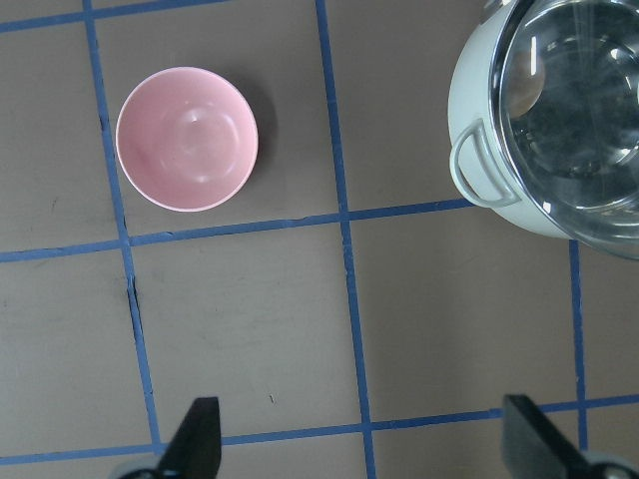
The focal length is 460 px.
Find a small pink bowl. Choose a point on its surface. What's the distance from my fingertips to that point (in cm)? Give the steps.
Where the fingertips would meet: pixel (357, 406), depth ≈ 16.0 cm
Small pink bowl: pixel (187, 129), depth ≈ 47.9 cm
Ahead = object depth − fingertip depth = 47.9 − 16.0 = 31.9 cm
Right of the fingertips ≈ -15.4 cm
Down from the fingertips ≈ -17.2 cm
Straight-line distance = √(ahead² + right² + down²) = √(31.9² + (-15.4)² + (-17.2)²) = 39.4 cm
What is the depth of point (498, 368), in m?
0.507
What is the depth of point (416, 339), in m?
0.506
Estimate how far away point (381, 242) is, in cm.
49.5
